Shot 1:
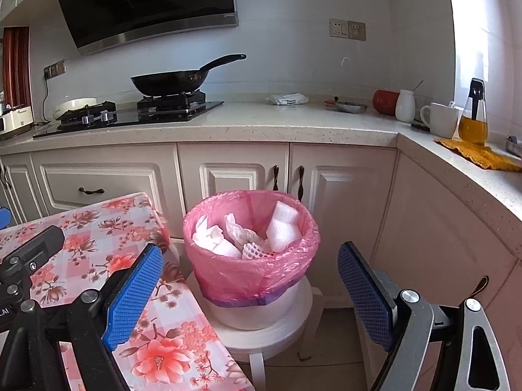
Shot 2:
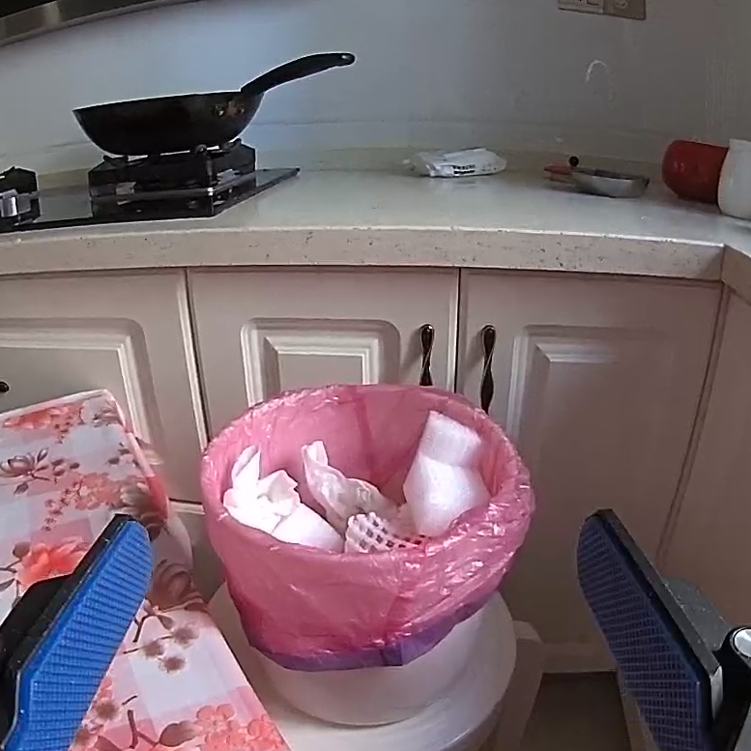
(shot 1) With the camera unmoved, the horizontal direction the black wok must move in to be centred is right.
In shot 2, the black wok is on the left.
